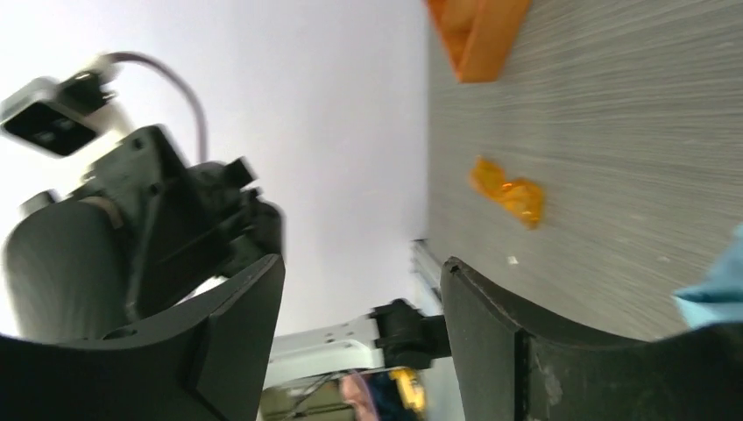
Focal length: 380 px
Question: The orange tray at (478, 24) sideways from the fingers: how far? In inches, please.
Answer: right 4.7 in

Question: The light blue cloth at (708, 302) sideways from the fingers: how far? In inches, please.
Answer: right 6.8 in

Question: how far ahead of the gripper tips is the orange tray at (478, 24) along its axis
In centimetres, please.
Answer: 32.1 cm

